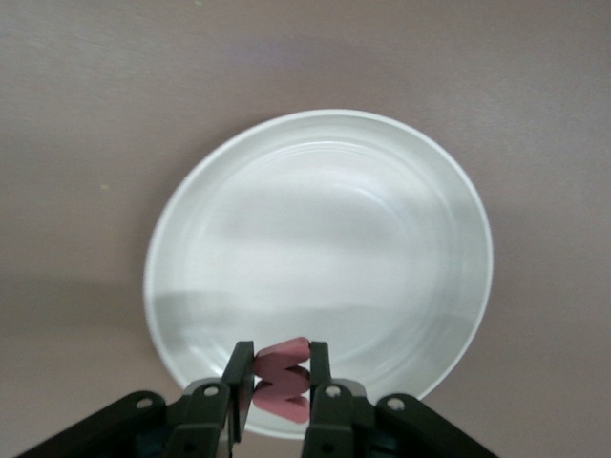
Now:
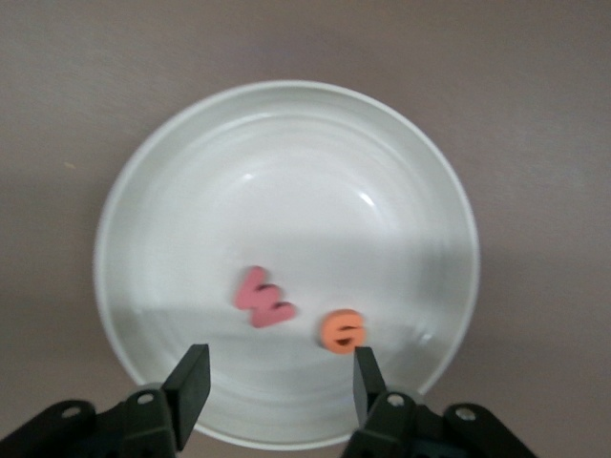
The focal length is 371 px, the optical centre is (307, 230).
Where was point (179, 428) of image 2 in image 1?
on the gripper
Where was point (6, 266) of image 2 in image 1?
[46, 269]
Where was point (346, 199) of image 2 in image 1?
[369, 201]
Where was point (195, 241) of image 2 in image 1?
[229, 242]
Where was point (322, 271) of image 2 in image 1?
[345, 265]
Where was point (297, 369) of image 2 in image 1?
hidden
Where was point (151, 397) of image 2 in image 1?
on the gripper
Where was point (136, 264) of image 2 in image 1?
[178, 266]
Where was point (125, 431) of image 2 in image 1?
on the gripper
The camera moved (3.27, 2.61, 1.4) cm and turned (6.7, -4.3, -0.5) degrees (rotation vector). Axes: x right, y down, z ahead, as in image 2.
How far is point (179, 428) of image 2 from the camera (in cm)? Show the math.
In image 1: it moves with the camera, so can't triangulate
Depth by eye: about 12.0 cm
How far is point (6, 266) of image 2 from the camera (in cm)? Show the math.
In image 1: (46, 269)
Lens distortion: small
Corrected for the turn = (46, 269) rotated by (-6.7, 4.3, 0.5) degrees = (81, 309)
Disparity in x = 81 - 6 = 75 px
Pixels from centre = 81 - 307 = -226 px
Depth = (focal length * move right - pixels from centre * move ahead) / disparity = (371 * 3.27 - (-226) * 1.4) / 75 = (1213.17 - (-316.4)) / 75 = 1529.57 / 75 = 20.4 cm
